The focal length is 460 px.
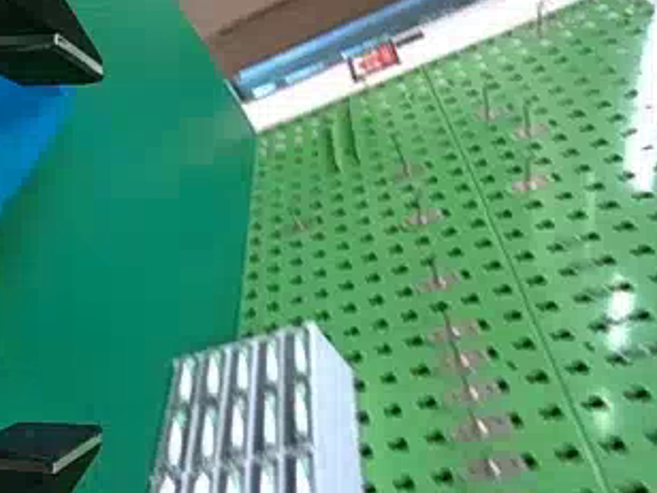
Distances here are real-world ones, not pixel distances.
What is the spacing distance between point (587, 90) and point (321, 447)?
861 millimetres

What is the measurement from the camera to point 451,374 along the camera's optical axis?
0.653 meters

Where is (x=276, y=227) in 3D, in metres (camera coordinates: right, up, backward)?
(-0.118, 0.043, -1.034)

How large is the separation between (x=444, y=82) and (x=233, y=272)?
0.700 meters

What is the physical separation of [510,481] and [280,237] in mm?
636

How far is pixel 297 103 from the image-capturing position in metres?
1.614

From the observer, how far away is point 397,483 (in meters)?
0.586

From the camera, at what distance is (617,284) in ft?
2.112

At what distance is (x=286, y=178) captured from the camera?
1149 millimetres

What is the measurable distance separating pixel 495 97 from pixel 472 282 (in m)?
0.508

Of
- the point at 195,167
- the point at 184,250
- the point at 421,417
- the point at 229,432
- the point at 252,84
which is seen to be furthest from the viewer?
the point at 252,84

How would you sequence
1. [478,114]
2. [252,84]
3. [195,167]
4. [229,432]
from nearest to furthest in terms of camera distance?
1. [229,432]
2. [195,167]
3. [478,114]
4. [252,84]

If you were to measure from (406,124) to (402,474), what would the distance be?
77.4 cm

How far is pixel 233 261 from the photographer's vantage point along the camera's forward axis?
0.947 meters

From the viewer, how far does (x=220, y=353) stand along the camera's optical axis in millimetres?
631

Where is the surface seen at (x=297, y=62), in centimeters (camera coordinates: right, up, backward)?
(-22.0, 129.3, -325.6)

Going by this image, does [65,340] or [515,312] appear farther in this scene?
[515,312]

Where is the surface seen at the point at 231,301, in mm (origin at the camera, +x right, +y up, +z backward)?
(-187, -107, -886)

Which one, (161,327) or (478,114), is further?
(478,114)

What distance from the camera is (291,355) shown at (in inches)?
23.28

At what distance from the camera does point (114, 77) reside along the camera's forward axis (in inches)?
29.31

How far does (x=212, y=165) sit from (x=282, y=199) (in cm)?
18.5

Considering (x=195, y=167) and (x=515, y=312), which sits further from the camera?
(x=195, y=167)
